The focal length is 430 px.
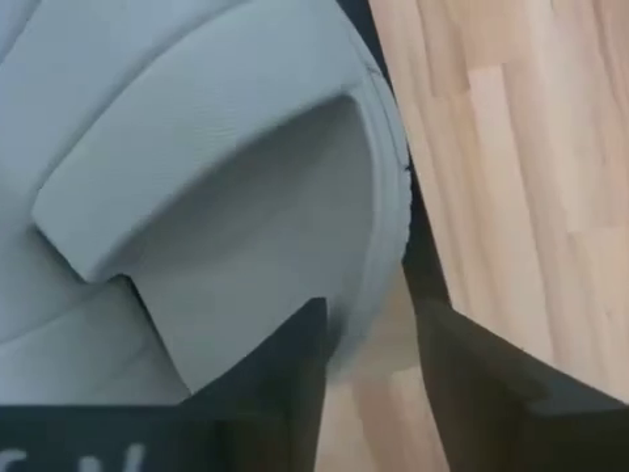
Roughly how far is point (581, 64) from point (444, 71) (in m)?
0.091

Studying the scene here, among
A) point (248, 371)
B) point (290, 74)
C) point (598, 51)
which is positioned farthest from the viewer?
point (598, 51)

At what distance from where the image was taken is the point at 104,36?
0.307ft

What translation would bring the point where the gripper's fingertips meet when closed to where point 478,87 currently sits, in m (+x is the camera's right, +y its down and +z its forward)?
(0.097, -0.121, 0.178)

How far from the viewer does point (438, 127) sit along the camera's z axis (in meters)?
0.291

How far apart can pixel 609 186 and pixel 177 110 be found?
0.976 feet

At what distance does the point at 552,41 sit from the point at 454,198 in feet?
0.407

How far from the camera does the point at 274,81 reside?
91 millimetres

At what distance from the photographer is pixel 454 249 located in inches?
11.60

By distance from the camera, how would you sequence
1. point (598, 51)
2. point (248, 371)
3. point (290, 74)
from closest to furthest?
point (248, 371)
point (290, 74)
point (598, 51)

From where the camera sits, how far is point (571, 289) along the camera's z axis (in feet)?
0.937

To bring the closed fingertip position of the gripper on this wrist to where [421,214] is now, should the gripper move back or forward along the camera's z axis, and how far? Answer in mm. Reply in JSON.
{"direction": "forward", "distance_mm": 188}

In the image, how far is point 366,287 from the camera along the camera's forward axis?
0.352ft

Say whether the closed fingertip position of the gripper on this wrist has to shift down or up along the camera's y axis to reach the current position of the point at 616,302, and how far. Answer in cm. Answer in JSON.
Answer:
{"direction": "down", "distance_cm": 2.7}

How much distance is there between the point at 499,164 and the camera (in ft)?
0.942

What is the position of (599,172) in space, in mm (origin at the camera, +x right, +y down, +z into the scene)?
(195, -43, 279)

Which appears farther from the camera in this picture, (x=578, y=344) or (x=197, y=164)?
(x=578, y=344)

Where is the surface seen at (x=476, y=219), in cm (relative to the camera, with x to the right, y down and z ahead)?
(11.3, -1.1, 29.2)

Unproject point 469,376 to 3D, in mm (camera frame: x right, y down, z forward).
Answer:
(28, 25, 74)

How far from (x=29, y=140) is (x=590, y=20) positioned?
32.8 cm

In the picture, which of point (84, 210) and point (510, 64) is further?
point (510, 64)

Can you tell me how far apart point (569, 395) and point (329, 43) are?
8.1 centimetres

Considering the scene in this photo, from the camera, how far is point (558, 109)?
0.280m

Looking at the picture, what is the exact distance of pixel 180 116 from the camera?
0.300ft

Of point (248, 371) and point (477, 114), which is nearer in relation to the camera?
point (248, 371)

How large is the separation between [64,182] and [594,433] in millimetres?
111

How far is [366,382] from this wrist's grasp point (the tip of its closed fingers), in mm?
219
